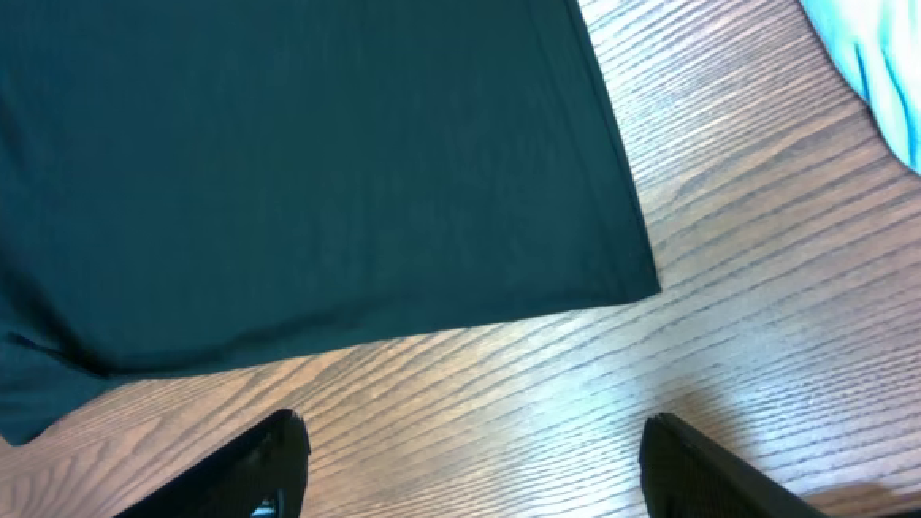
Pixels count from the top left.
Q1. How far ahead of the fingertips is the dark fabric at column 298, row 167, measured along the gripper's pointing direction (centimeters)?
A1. 24.0 centimeters

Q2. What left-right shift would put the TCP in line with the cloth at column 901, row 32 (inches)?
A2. Right: 6.9 inches

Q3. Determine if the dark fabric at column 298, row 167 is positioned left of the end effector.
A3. Yes

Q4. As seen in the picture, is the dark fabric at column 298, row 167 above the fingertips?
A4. Yes

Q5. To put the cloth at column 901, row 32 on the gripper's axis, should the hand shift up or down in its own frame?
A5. Up

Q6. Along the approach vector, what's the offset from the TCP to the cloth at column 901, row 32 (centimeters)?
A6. 15.9 centimeters

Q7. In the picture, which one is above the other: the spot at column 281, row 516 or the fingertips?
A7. The fingertips

